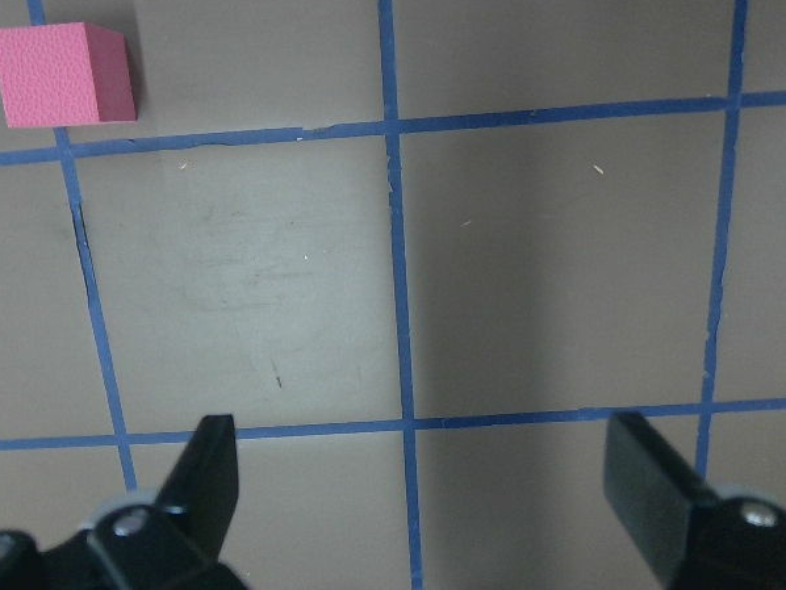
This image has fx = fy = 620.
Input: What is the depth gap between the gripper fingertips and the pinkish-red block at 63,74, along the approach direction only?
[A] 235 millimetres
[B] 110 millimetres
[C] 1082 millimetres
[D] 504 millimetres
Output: [A]
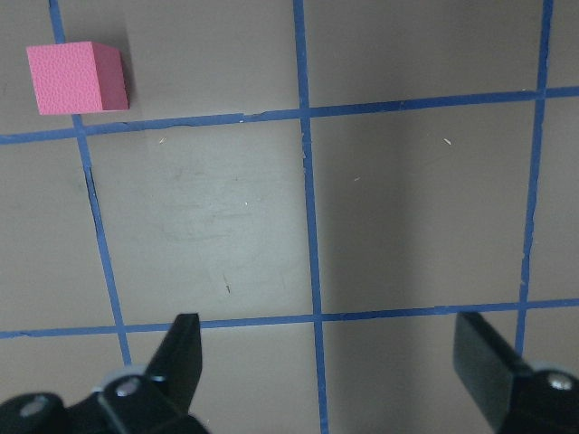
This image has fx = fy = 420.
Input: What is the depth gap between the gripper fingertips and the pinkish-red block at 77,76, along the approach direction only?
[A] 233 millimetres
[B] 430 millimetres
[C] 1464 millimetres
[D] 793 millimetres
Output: [A]
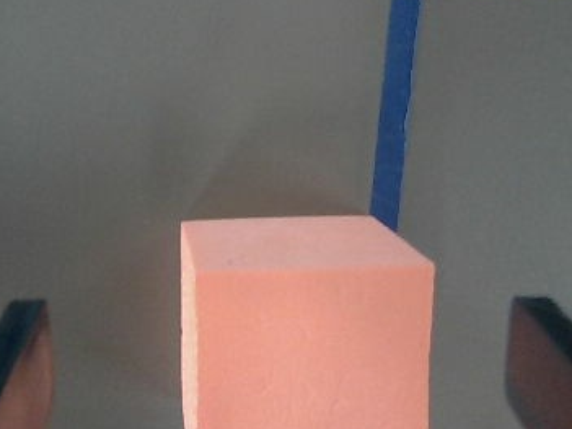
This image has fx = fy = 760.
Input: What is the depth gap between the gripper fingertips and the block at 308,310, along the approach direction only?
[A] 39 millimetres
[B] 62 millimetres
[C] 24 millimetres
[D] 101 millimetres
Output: [C]
